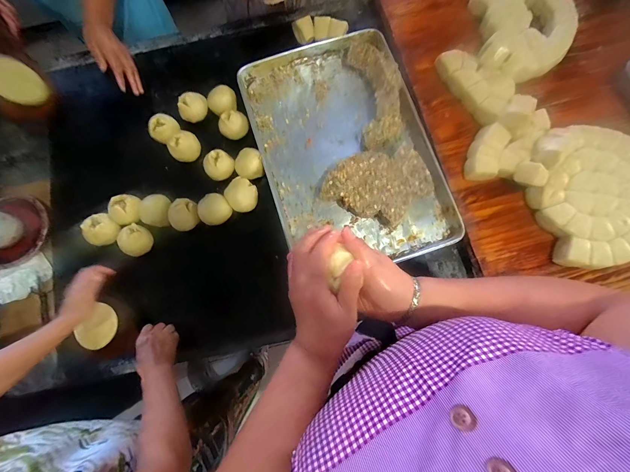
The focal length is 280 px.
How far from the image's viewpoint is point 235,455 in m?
0.289

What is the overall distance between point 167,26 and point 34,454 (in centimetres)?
113.6

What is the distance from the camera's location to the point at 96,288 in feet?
2.046

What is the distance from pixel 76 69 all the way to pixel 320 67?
2.453 ft

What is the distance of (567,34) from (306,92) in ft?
2.192

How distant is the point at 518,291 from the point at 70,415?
1070mm

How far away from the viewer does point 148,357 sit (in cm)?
55.3

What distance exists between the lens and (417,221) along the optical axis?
0.687 m

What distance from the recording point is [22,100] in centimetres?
62.1

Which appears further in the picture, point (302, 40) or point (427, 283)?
point (302, 40)

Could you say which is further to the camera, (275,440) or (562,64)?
(562,64)

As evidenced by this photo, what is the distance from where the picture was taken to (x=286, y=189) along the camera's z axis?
0.710 meters

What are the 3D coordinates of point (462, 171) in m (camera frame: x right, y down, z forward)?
(0.356, -0.155, 0.666)

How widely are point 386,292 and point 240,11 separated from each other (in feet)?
2.992

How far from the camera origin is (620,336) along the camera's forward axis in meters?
0.256

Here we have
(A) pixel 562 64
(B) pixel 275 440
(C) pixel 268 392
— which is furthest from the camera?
(A) pixel 562 64

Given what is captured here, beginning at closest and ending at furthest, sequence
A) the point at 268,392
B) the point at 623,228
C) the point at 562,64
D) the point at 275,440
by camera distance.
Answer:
the point at 275,440 → the point at 268,392 → the point at 623,228 → the point at 562,64

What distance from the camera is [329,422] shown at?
262 millimetres

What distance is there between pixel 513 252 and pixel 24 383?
1.211 metres

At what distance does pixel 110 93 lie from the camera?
0.791 meters

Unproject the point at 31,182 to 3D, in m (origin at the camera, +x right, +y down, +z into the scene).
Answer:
(-0.772, -0.146, 0.754)

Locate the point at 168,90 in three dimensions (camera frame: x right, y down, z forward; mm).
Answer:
(-422, -420, 796)
